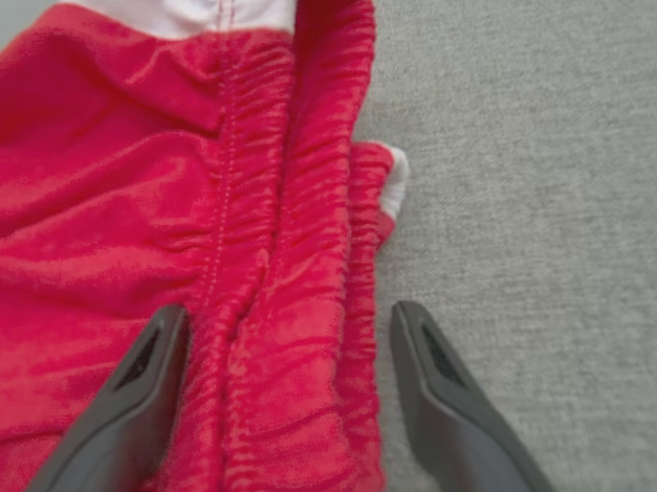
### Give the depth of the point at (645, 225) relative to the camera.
10.5 cm

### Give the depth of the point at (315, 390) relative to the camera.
7.5 cm

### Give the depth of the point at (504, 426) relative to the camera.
7.6 cm

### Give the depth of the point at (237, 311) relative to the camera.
9.3 cm

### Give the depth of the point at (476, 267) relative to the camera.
10.6 cm

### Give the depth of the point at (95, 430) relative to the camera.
7.1 cm

